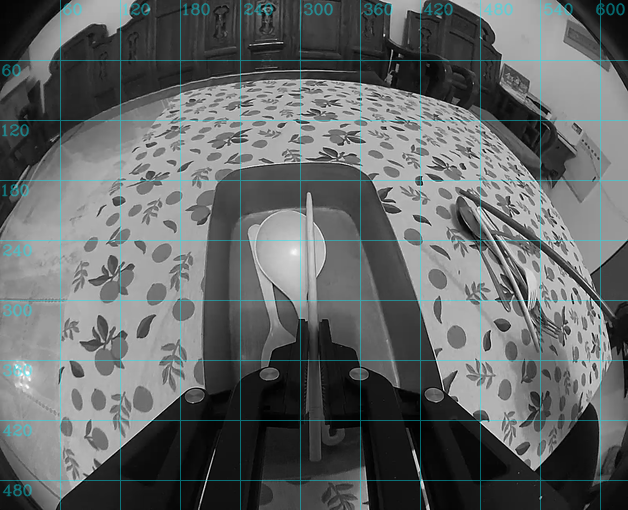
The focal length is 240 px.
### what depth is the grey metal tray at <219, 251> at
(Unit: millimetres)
165 mm.

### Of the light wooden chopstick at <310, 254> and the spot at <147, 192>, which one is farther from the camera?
The spot at <147, 192>.

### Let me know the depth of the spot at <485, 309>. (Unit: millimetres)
189 mm.

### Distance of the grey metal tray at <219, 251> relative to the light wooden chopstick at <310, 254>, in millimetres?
66 mm.

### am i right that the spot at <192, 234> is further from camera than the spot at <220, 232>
Yes.

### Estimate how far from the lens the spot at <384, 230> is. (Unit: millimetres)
166 mm.

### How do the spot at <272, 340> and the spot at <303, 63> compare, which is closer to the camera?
The spot at <272, 340>.

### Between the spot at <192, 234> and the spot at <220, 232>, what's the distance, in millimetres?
58 mm.

